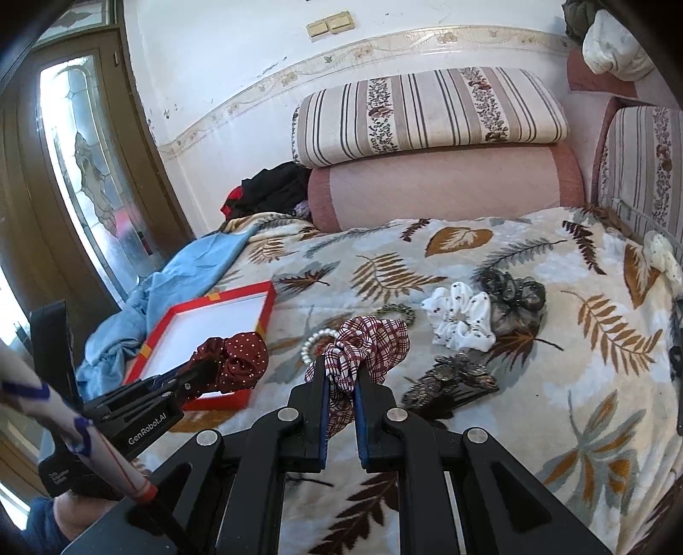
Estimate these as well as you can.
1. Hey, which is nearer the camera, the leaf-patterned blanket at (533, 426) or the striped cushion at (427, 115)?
leaf-patterned blanket
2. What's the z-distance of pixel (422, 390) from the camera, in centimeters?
24.5
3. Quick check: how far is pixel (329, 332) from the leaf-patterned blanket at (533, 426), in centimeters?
27.8
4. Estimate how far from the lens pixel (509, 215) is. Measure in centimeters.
52.4
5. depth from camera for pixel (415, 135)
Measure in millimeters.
500
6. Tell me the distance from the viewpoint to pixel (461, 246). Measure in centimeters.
45.1
